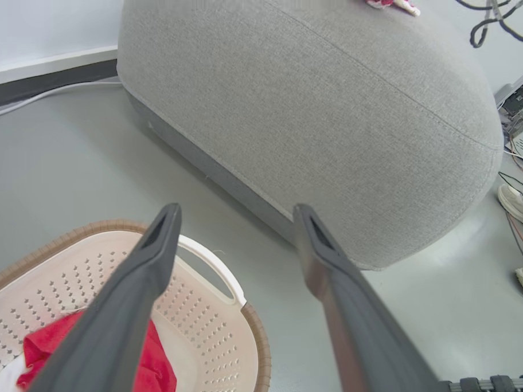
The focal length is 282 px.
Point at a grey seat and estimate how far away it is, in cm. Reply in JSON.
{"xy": [320, 103], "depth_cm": 29.2}
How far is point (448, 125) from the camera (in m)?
0.259
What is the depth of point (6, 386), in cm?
24.8
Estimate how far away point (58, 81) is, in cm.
50.2
